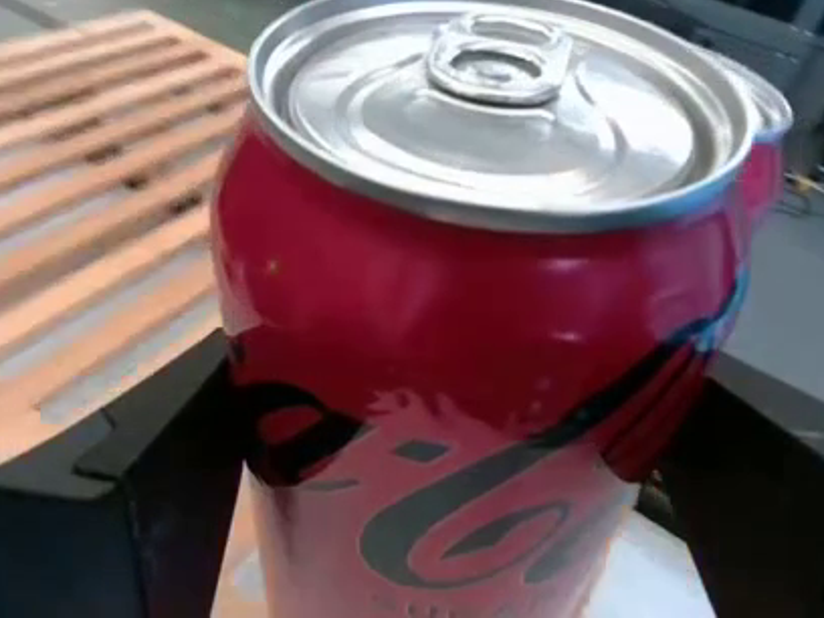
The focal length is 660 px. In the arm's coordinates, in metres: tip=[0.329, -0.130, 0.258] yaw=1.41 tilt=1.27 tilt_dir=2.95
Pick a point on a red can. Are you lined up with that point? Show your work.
Red can: at (487, 295)
Going straight down, the gripper lands at: (457, 365)
Gap right in the picture: about -0.005 m (as if seen from straight overhead; perspective puts the point's pixel right of the landing spot)
Gap up in the picture: about -0.026 m (as if seen from straight overhead; perspective puts the point's pixel above the landing spot)
Picture right, in the arm's axes = (cos(yaw), sin(yaw)) = (cos(1.41), sin(1.41)) = (0.160, 0.987)
Picture up, in the arm's axes = (-sin(yaw), cos(yaw)) = (-0.987, 0.160)
Move = gap right * picture right + gap up * picture up = -0.005 * (0.160, 0.987) + (-0.026) * (-0.987, 0.160) = (0.025, -0.009) m
Target = tip + move = (0.329, -0.130) + (0.025, -0.009) = (0.354, -0.139) m
Distance to move = sqrt(0.025^2 + (-0.009)^2) = 0.027 m
Lined up (within 0.02 m)? 0.027 >= 0.02, so no
